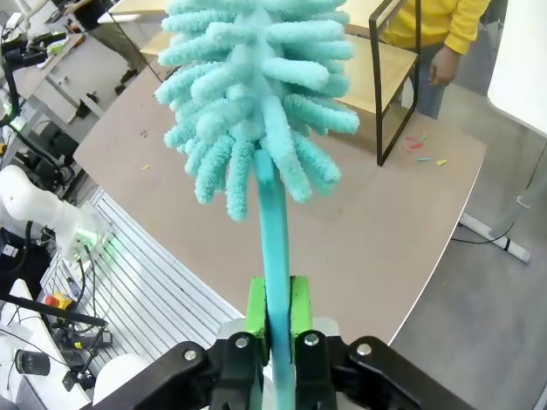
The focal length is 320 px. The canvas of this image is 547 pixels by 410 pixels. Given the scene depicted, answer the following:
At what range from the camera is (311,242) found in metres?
0.625

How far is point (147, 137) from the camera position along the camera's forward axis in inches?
36.08

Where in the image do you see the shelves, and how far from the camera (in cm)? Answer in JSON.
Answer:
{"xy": [391, 69], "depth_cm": 54.6}

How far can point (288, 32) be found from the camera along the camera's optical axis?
0.293 ft

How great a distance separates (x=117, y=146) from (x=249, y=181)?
0.541 meters

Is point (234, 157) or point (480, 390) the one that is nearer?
point (234, 157)

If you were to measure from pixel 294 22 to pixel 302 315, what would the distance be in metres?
0.104

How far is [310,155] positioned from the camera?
0.103 meters

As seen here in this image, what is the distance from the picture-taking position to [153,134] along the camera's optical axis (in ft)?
2.994

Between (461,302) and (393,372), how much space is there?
4.532 ft

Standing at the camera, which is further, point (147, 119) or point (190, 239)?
point (147, 119)

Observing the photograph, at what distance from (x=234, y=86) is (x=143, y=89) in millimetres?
1135

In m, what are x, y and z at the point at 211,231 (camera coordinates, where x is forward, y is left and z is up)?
(0.705, 0.140, -0.060)

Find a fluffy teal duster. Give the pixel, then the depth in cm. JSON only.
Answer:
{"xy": [256, 83], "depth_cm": 9.5}

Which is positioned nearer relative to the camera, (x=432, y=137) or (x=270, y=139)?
(x=270, y=139)

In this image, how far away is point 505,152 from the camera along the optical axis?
137.1 cm

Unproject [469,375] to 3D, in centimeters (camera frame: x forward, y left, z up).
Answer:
(101.0, -83.0, -71.6)

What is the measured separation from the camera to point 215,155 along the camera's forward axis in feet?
0.351

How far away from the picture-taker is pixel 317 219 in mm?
642
